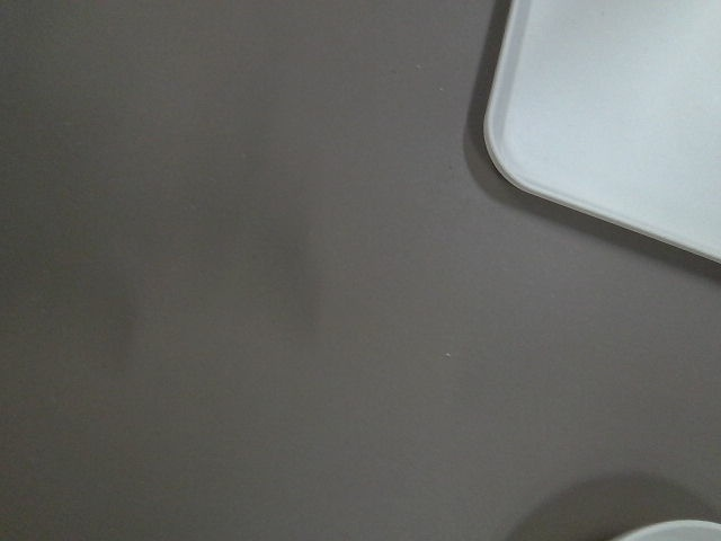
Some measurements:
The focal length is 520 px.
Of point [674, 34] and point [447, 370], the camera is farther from point [674, 34].
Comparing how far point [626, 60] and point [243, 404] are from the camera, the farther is point [626, 60].
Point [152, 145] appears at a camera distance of 253 millimeters.
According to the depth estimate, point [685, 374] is 307 millimeters from the camera.
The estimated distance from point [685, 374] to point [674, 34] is 216 millimeters.
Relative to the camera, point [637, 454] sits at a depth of 292 millimeters.
